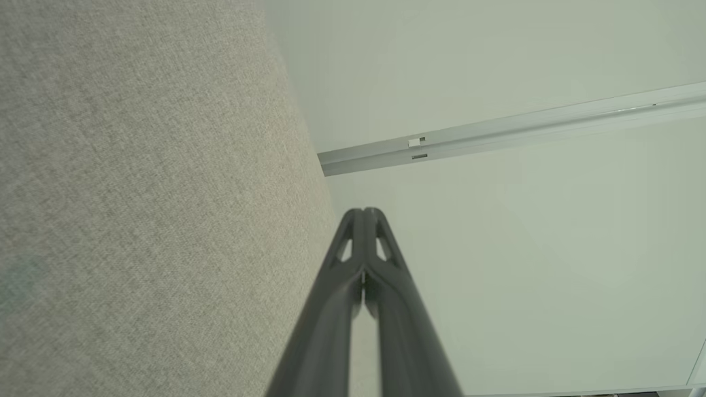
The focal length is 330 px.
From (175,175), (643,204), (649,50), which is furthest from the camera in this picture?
(643,204)

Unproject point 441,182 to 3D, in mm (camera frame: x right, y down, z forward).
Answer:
(206, -39, 757)

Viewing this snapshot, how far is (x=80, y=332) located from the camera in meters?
0.13

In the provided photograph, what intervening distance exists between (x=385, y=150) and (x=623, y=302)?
0.73m

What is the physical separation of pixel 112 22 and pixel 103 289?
0.13m

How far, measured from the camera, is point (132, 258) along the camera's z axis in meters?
0.15

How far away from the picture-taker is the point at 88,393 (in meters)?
0.13

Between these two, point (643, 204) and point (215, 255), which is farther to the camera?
point (643, 204)

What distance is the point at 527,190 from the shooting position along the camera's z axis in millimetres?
715

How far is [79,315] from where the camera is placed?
12.9 centimetres

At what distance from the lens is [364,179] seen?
0.80 metres

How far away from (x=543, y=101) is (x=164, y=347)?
0.69 m

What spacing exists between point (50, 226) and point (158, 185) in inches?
2.14

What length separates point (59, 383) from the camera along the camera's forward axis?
0.12m

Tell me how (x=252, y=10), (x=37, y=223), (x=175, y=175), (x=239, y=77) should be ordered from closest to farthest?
(x=37, y=223), (x=175, y=175), (x=239, y=77), (x=252, y=10)

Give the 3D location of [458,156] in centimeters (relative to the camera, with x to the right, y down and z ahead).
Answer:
(23.2, -9.2, 71.1)

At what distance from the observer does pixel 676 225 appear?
68.9cm

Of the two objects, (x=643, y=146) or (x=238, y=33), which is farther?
(x=643, y=146)

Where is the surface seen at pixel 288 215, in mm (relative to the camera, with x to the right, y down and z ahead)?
(-58, 15, 310)

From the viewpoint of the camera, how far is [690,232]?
2.267ft

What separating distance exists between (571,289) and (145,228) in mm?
964

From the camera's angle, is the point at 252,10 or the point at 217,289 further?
the point at 252,10

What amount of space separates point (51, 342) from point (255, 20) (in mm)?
299
